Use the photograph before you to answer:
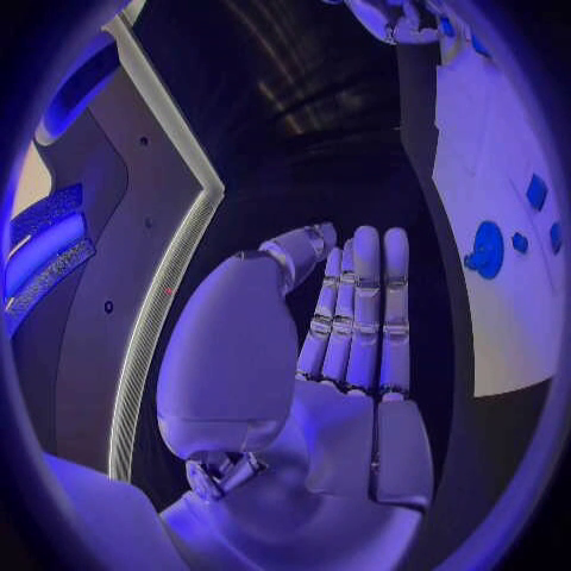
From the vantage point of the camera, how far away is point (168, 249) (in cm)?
131.2

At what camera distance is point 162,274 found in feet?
4.095

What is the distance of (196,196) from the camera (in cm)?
153.1

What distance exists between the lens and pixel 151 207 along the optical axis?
1130mm

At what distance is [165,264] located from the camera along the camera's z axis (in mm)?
1275

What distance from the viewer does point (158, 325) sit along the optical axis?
121.2 centimetres

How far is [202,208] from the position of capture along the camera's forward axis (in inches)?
61.48

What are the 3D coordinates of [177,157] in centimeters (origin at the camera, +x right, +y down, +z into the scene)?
(-116.3, -108.8, 127.2)

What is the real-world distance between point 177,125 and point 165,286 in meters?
1.405

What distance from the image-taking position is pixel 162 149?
1105 mm

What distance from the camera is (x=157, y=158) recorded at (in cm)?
108.8

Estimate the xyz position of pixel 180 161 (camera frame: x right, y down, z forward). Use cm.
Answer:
(-114.4, -106.4, 130.2)

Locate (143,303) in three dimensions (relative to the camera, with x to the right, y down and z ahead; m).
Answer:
(-1.308, 0.135, 1.114)
